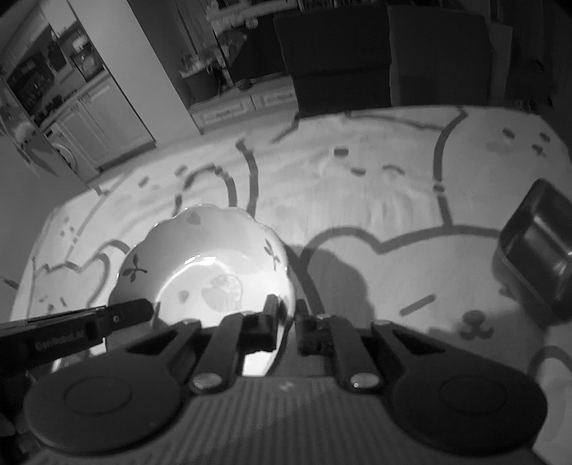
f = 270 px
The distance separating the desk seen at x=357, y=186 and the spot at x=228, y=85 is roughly 1907 millimetres.
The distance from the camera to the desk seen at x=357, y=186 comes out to 279 millimetres.
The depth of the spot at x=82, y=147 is 1909 millimetres.
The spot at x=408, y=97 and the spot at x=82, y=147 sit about 2824 millimetres from each other.
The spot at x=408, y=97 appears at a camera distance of 1343 millimetres.
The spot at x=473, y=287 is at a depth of 187 millimetres.
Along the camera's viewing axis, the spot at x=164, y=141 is 1971 millimetres out.
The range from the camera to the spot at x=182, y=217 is 173 millimetres.
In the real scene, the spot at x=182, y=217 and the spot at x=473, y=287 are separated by 240 millimetres, point to point.
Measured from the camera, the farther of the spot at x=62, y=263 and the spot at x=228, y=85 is the spot at x=228, y=85.
